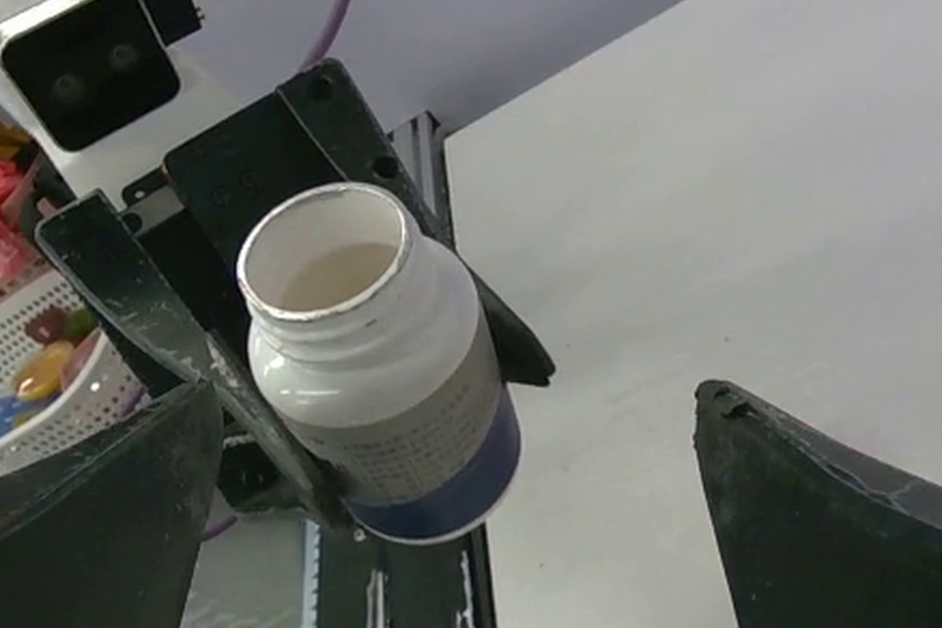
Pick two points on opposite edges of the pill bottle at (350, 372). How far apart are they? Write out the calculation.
Real size ≈ 4.5 cm
Opposite edges: (268, 399), (488, 330)
Size in the image = √((488 - 268)² + (399 - 330)²) = 231 px
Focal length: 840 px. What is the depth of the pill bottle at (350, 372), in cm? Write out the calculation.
Distance from the camera = focal length × real size / size in the image = 840 × 4.5 / 231 = 16.4 cm
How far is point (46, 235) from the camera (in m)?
0.22
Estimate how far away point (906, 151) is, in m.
0.50
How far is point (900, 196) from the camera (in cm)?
48.2
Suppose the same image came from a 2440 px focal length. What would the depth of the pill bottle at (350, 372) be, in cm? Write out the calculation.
Distance from the camera = focal length × real size / size in the image = 2440 × 4.5 / 231 = 47.5 cm
